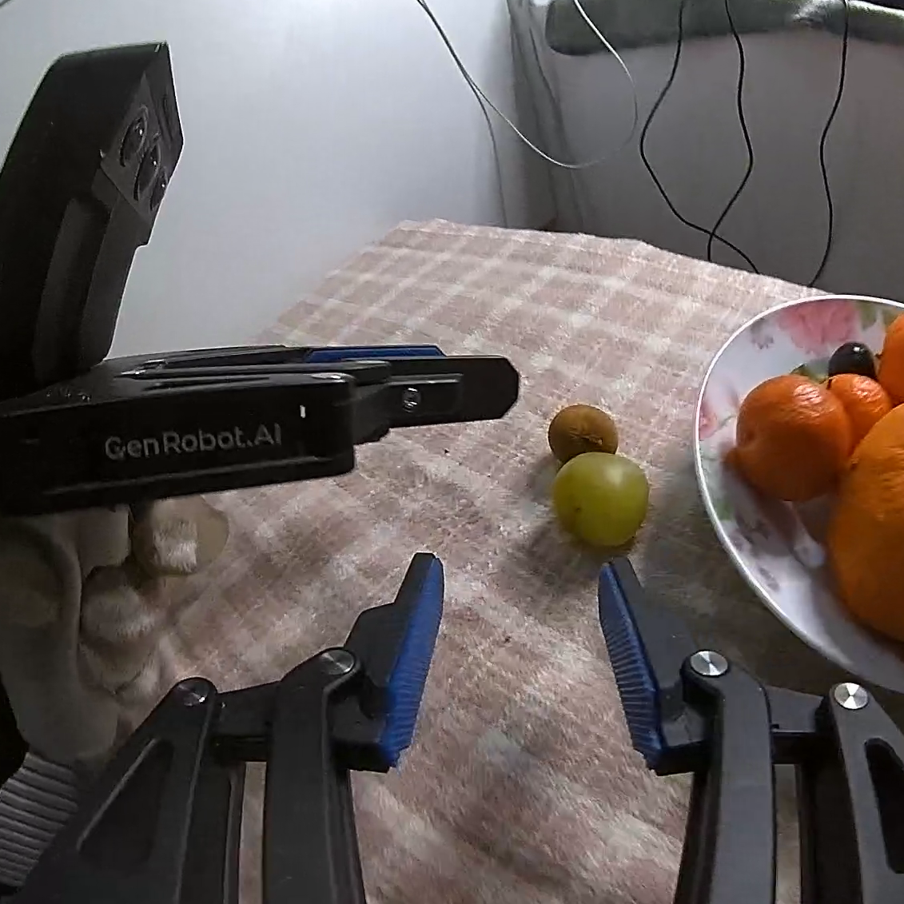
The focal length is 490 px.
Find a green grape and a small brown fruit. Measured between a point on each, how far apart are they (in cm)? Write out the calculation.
Green grape: pixel (601, 498), depth: about 16.0 cm
Small brown fruit: pixel (581, 434), depth: about 18.5 cm
Gap across the image: about 2.2 cm
Depth gap = 18.5 - 16.0 = 2.5 cm
Straight-line distance = sqrt(gap across the image^2 + depth gap^2) = sqrt(2.2^2 + 2.5^2) = 3.3 cm
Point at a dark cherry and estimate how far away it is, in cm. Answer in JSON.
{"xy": [853, 358], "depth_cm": 16.2}
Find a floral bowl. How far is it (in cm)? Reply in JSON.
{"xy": [741, 344], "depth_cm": 18.0}
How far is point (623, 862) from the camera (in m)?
0.098
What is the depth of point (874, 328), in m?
0.179
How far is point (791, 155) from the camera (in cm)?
38.7
